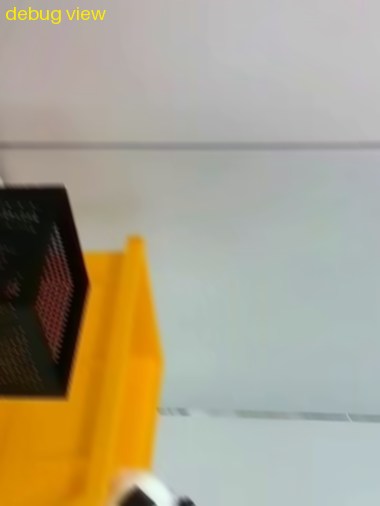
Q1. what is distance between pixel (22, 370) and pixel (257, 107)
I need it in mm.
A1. Looks like 279 millimeters.

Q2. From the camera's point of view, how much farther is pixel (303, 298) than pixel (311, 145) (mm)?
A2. Pixel (303, 298) is farther by 143 millimeters.

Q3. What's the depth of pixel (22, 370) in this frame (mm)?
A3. Somewhere near 397 millimeters.

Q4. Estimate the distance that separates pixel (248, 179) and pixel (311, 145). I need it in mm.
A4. About 56 millimeters, straight-line.

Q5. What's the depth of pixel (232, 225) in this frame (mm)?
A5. I'd say 695 millimeters.

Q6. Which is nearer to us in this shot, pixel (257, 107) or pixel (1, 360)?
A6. Closer: pixel (1, 360)

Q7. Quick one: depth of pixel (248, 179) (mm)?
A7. Roughly 652 millimeters.

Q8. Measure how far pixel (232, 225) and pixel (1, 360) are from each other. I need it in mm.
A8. Estimated: 333 millimeters.

